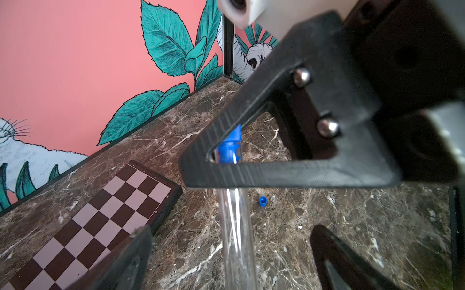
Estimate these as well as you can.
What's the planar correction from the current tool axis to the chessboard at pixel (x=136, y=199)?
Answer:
18 centimetres to the left / 16 centimetres down
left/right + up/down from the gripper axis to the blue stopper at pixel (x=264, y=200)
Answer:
8 centimetres to the right / 17 centimetres down
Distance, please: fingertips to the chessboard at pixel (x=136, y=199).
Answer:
30 centimetres
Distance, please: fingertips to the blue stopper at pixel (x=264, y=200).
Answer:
27 centimetres
